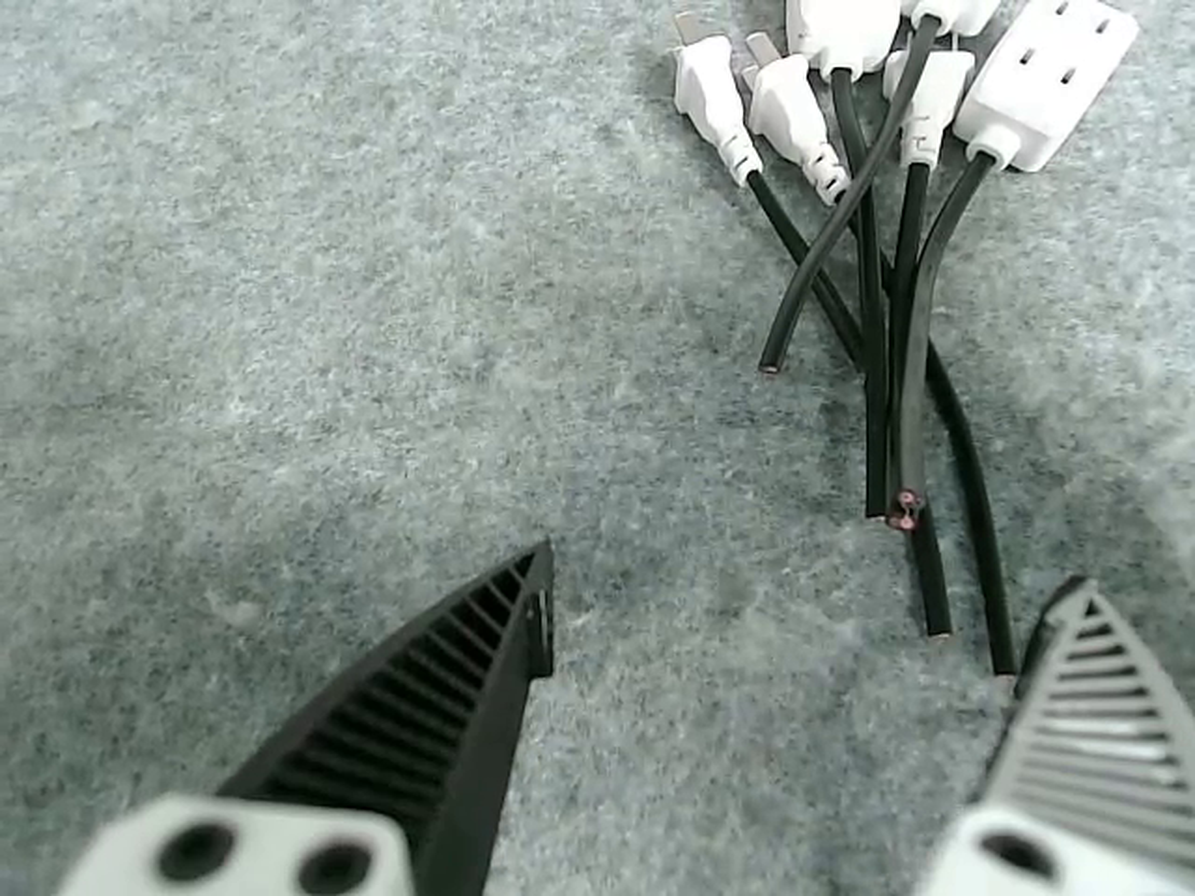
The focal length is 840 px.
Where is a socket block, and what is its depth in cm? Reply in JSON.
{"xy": [1046, 77], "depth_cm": 21.9}
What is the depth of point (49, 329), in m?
0.217
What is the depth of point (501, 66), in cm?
24.9
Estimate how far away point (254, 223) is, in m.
0.229
